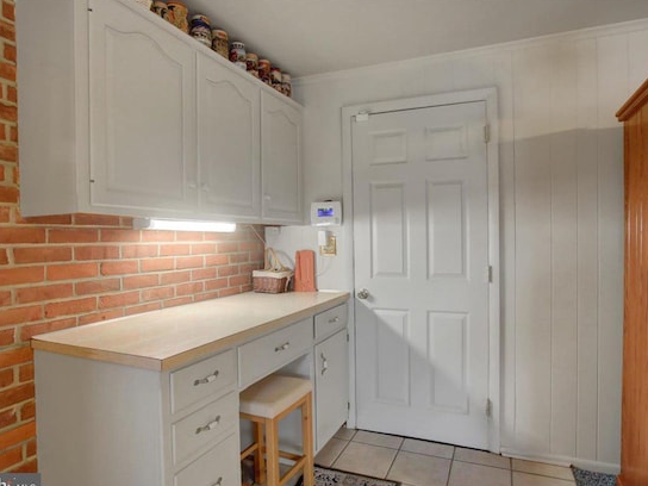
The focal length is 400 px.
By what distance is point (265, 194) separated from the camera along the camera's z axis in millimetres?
2254

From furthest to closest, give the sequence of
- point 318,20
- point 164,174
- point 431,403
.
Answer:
point 431,403 → point 318,20 → point 164,174

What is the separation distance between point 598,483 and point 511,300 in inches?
38.7

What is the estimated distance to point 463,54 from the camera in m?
2.28

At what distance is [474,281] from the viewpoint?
2.25 metres

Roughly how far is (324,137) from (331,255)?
0.78 m

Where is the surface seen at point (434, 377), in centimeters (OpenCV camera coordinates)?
(67, 81, 237)

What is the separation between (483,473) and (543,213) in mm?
1422

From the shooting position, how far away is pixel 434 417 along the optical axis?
2370mm

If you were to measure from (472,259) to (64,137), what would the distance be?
6.51 ft

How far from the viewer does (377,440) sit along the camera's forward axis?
95.3 inches

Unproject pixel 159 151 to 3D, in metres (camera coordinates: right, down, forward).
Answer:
(-0.64, -0.35, 1.57)

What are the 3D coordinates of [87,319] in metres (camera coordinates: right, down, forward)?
(-0.95, 0.31, 1.64)

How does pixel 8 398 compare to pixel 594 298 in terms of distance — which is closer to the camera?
pixel 8 398

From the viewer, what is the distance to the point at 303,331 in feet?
6.61

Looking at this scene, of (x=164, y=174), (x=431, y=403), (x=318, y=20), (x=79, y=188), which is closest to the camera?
(x=79, y=188)

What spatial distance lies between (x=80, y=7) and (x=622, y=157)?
2.41 meters

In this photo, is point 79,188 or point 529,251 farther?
point 529,251

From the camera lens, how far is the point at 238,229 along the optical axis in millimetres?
2578

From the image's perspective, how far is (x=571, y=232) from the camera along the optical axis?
2067 mm

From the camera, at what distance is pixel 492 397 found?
2.23 m

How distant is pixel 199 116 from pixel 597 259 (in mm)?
2099
